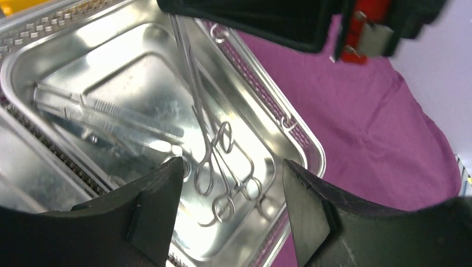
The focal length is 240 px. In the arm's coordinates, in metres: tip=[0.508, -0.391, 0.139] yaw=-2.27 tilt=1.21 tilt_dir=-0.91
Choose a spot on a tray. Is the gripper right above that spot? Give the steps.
Tray: pixel (94, 77)
Where the gripper would land: (182, 178)
Offset right in the image ≈ -0.088 m
Offset up in the image ≈ 0.084 m
Image right, in the arm's axes = (cos(yaw), sin(yaw)) = (cos(-2.27), sin(-2.27)) = (-0.644, -0.765)
Image up, in the arm's axes = (-sin(yaw), cos(yaw)) = (0.765, -0.644)
Move = offset right × image right + offset up × image up = -0.088 × (-0.644, -0.765) + 0.084 × (0.765, -0.644) = (0.121, 0.013) m
New position = tip + move = (0.508, -0.391) + (0.121, 0.013) = (0.629, -0.378) m
Distance to move = √(0.121² + 0.013²) = 0.122 m
Lined up (within 0.02 m)? 0.122 ≥ 0.02, so no
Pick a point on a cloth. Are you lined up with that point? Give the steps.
Cloth: pixel (392, 164)
Where the gripper would land: (182, 178)
Offset right in the image ≈ 0.395 m
Offset up in the image ≈ 0.045 m
Image right, in the arm's axes = (cos(yaw), sin(yaw)) = (cos(-2.27), sin(-2.27)) = (-0.644, -0.765)
Image up, in the arm's axes = (-sin(yaw), cos(yaw)) = (0.765, -0.644)
Move = offset right × image right + offset up × image up = 0.395 × (-0.644, -0.765) + 0.045 × (0.765, -0.644) = (-0.220, -0.331) m
New position = tip + move = (0.508, -0.391) + (-0.220, -0.331) = (0.288, -0.722) m
Distance to move = √((-0.220)² + (-0.331)²) = 0.397 m
Lined up (within 0.02 m)? 0.397 ≥ 0.02, so no
